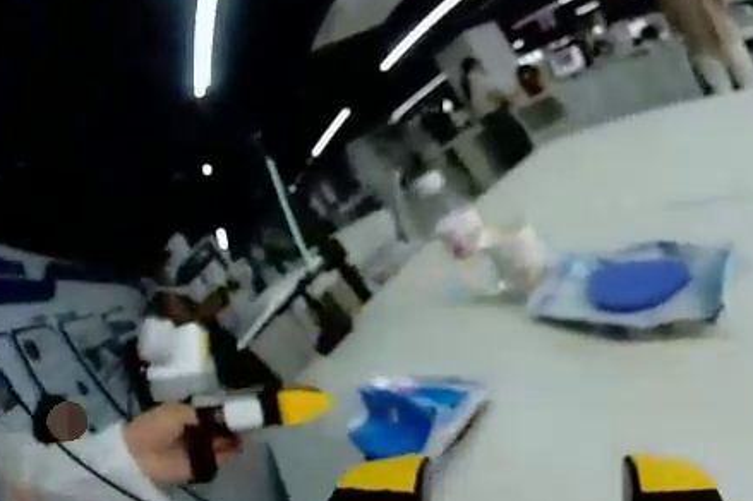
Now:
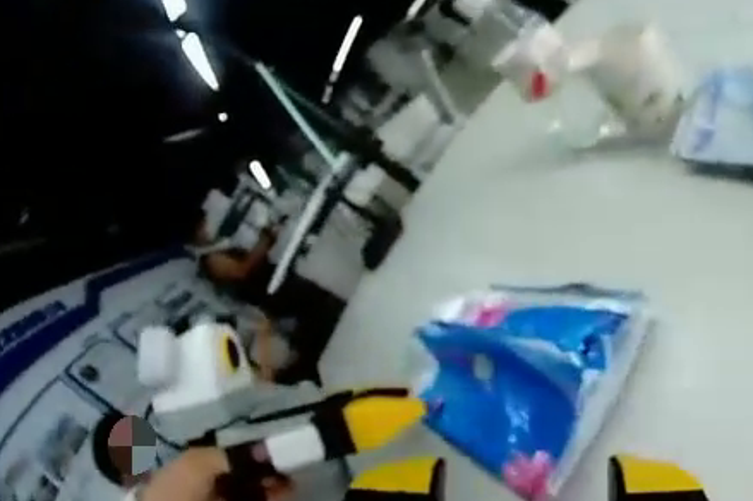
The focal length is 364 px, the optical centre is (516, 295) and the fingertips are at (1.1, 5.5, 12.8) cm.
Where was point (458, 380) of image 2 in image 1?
[378, 422]
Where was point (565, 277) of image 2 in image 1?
[450, 375]
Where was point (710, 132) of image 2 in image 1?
[551, 297]
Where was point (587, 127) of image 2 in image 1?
[486, 283]
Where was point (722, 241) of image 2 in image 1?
[538, 360]
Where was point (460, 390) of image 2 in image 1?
[379, 424]
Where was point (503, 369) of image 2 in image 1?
[405, 418]
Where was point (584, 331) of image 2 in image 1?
[452, 400]
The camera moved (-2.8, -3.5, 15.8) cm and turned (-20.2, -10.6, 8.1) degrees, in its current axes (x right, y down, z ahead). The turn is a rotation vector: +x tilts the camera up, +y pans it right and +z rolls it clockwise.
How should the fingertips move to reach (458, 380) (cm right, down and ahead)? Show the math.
Match in image 1: (378, 422)
Lens distortion: too large to triangulate
Estimated depth ~ 21.4 cm
Right of the camera = (x - centre x) * depth / focal length = (458 - 516) * 21.4 / 364 = -3.4 cm
Down from the camera = (y - centre y) * depth / focal length = (380 - 295) * 21.4 / 364 = 5.0 cm
Offset = (right, down, depth) - fingertips = (-3.4, 5.0, 21.4) - (1.1, 5.5, 12.8) = (-4.5, -0.5, 8.6) cm
Would closing now pinch that exact spot? no
